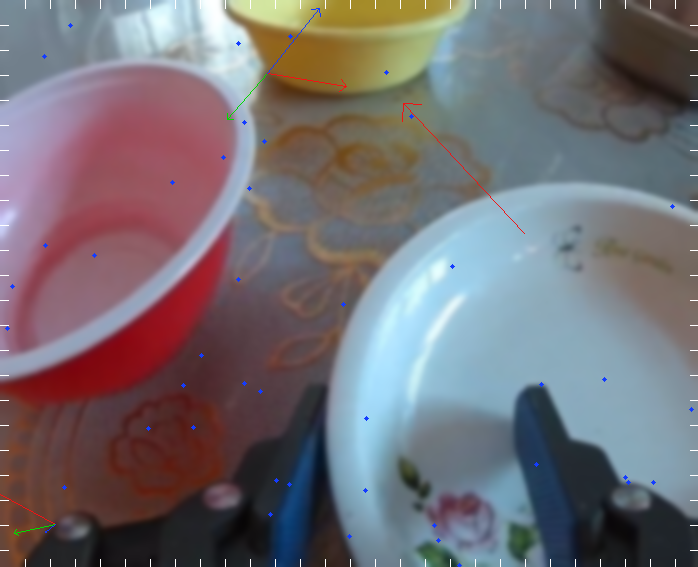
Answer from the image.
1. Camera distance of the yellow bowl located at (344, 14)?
25.7 cm
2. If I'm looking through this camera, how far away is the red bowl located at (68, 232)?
16.5 cm
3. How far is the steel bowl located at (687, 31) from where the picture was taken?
18.3 cm
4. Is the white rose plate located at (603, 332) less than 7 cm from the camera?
no
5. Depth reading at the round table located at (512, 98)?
22.6 cm
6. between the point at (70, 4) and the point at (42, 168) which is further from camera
the point at (70, 4)
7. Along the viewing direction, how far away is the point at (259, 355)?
14.4 cm
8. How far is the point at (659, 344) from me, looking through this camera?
13.4 cm
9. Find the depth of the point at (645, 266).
14.1 cm
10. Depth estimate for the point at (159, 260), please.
16.1 cm
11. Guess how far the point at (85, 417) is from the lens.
13.0 cm
